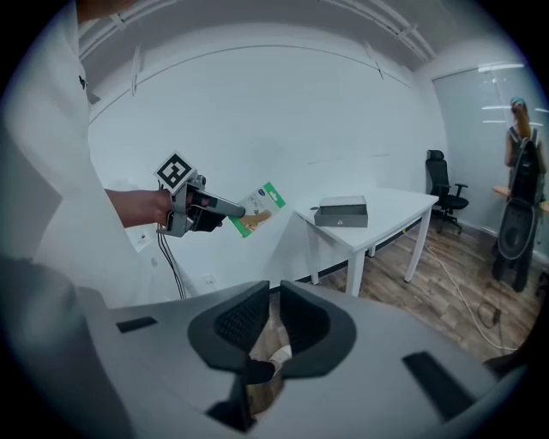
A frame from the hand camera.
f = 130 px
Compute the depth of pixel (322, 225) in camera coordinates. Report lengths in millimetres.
Roughly 546 millimetres from the viewpoint.
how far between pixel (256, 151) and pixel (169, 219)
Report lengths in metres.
~0.686 metres
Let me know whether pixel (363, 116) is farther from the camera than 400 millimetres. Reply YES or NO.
YES.
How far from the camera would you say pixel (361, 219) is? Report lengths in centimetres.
I'd estimate 44.7 centimetres.
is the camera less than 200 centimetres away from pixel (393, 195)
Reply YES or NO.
YES.
